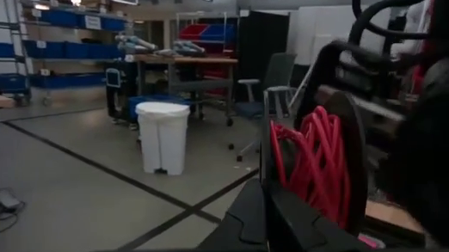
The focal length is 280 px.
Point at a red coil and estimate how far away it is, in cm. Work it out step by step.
Position in the image: (319, 181)
Edges: (279, 175), (346, 165)
Apparent span = sqrt((346 - 279)**2 + (175 - 165)**2) = 68 px
Real span ~ 2.8 cm
Depth = focal length * real span / apparent span = 280 * 2.8 / 68 = 11.5 cm
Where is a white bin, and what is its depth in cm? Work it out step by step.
Position in the image: (162, 116)
Edges: (140, 136), (184, 140)
Apparent span = sqrt((184 - 140)**2 + (140 - 136)**2) = 44 px
Real span ~ 38.7 cm
Depth = focal length * real span / apparent span = 280 * 38.7 / 44 = 246.3 cm
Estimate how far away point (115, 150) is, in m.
3.002
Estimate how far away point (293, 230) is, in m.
0.067
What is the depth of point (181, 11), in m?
5.814
